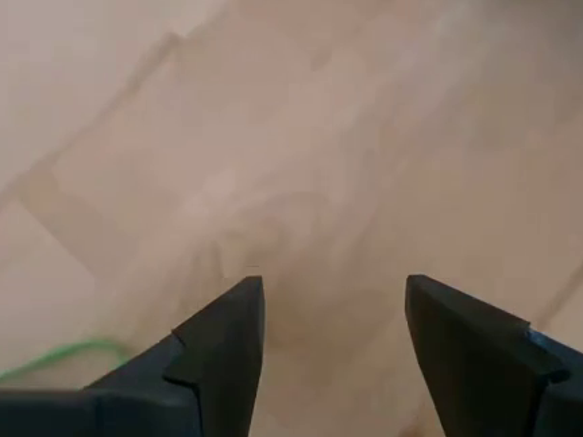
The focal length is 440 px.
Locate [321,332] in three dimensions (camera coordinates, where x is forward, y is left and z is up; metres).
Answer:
(0.178, -0.012, -0.047)

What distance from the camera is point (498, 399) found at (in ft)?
0.215

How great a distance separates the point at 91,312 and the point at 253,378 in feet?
0.348

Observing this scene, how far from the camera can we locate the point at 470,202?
188mm

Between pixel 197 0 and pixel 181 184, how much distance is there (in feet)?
0.255

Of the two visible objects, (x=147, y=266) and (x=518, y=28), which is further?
(x=518, y=28)

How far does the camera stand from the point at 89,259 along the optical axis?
0.172m

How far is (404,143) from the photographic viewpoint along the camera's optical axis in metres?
0.187

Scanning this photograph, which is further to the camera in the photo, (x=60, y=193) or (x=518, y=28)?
(x=518, y=28)

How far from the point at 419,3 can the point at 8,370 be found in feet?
0.744

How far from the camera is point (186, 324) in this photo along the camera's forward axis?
0.077 m

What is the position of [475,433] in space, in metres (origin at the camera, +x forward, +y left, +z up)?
(0.073, -0.031, -0.037)

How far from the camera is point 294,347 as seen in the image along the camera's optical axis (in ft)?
0.581

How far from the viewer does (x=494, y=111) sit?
7.54 inches

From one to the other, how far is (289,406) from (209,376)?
0.412ft

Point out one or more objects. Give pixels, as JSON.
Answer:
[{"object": "green strand", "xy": [89, 344]}]

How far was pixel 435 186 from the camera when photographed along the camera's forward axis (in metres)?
0.187
